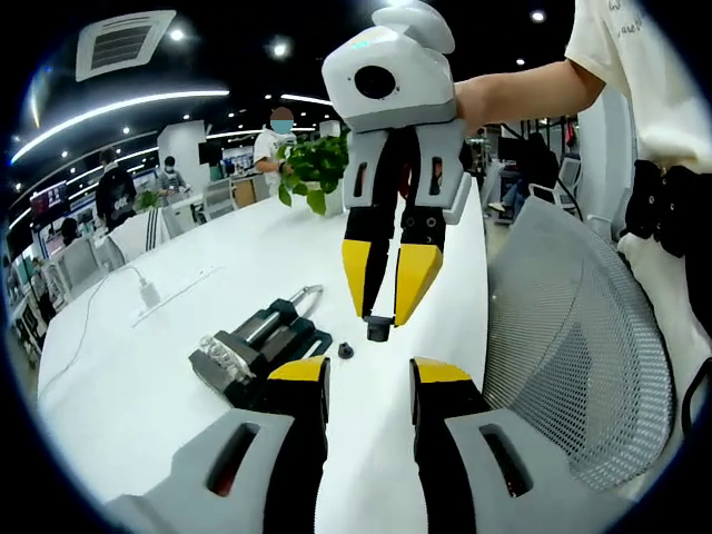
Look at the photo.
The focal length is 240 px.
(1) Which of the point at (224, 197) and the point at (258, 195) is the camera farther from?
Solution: point at (258, 195)
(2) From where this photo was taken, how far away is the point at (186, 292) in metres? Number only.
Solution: 0.40
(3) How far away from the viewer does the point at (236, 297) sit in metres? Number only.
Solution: 0.37
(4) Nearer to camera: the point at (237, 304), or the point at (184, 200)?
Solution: point at (237, 304)
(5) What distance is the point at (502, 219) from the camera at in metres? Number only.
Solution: 2.70
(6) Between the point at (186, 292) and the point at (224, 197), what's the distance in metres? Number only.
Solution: 3.15
